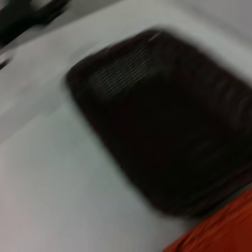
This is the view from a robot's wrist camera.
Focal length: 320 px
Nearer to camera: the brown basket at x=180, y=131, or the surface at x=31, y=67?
the brown basket at x=180, y=131

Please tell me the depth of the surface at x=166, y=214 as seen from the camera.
roughly 308 mm

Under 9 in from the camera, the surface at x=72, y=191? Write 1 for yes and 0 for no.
0

